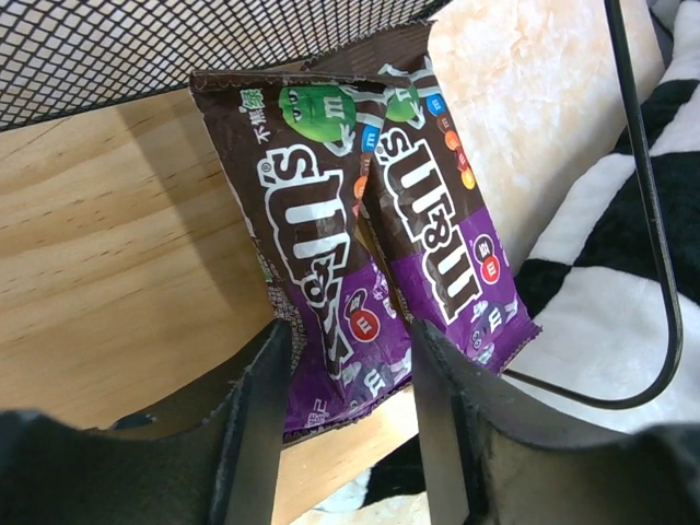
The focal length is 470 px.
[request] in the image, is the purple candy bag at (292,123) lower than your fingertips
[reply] no
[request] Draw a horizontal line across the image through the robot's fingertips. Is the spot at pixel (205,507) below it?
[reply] yes
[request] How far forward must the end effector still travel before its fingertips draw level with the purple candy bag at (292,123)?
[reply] 1 inch
